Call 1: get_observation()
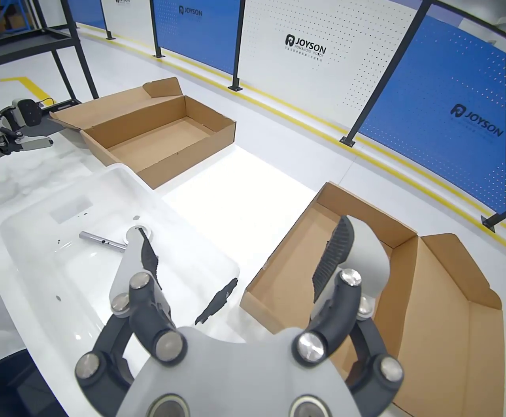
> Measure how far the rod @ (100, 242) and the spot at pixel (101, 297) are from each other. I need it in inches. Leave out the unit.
3.7
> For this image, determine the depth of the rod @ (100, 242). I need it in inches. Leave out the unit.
13.0
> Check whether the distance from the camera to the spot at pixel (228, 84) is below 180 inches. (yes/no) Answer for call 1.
Yes
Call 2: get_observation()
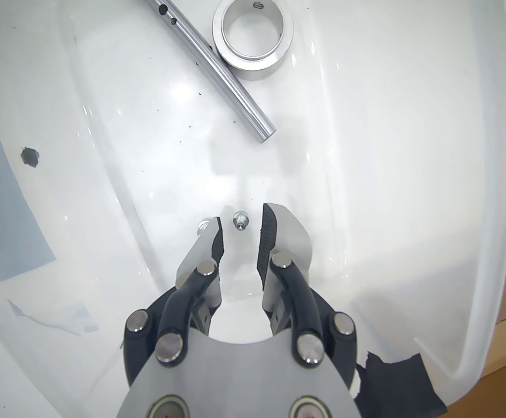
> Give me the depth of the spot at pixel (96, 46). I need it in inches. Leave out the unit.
5.0
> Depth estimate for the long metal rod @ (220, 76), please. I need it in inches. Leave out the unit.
5.1
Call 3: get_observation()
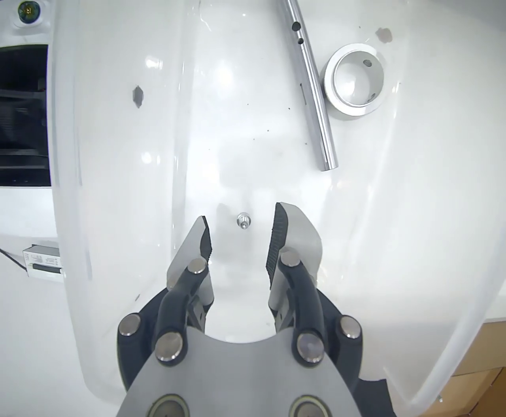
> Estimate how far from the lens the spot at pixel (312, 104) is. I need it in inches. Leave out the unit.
5.8
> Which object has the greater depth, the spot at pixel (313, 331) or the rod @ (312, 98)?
rod @ (312, 98)
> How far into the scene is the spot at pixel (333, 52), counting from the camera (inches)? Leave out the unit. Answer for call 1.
57.4
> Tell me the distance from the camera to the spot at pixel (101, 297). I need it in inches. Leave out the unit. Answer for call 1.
11.3
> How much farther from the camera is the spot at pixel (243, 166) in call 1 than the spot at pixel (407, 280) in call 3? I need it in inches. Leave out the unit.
12.9
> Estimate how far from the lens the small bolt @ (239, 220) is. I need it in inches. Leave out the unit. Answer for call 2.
6.2
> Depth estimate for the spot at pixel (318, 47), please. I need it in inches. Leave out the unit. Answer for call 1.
58.5
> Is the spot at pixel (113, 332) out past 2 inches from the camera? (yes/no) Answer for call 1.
Yes
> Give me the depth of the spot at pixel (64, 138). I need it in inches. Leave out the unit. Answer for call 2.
5.6
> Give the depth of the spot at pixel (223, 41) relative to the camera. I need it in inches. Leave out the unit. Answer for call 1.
71.6
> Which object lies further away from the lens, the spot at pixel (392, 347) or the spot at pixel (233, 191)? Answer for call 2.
spot at pixel (392, 347)
